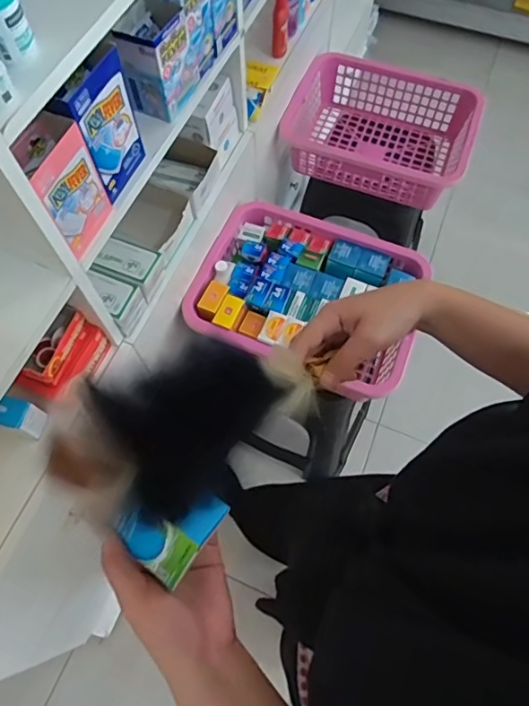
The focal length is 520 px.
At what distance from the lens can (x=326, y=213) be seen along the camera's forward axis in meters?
1.265

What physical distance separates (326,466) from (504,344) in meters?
0.906

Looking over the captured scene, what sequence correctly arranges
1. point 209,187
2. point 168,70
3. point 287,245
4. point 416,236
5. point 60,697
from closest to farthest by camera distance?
1. point 168,70
2. point 209,187
3. point 287,245
4. point 60,697
5. point 416,236

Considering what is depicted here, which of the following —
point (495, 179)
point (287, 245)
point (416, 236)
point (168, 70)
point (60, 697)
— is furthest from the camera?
point (495, 179)

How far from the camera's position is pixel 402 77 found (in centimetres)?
115.8

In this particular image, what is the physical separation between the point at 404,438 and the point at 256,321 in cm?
67.4

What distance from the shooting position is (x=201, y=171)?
91.6cm

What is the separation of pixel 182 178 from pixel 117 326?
315mm

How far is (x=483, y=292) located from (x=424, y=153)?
1188 mm

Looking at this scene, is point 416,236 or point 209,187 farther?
point 416,236

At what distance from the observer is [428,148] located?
124.3 cm

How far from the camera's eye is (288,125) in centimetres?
116.4

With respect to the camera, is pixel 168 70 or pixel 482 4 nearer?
pixel 168 70

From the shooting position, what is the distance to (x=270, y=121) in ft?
3.729

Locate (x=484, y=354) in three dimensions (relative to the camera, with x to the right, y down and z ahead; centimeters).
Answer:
(19.0, -0.1, 45.0)

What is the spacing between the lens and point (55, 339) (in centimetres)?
71.2

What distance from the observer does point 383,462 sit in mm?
1441

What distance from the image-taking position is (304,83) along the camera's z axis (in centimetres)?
117.3

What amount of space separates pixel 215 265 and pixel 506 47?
1.743 m

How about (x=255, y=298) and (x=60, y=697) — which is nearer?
(x=255, y=298)

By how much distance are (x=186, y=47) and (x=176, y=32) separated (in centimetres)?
3.9

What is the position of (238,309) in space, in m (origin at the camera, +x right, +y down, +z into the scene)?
(-0.047, -0.081, 0.930)

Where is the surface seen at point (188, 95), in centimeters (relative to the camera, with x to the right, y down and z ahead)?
(-10.8, -36.9, 70.3)
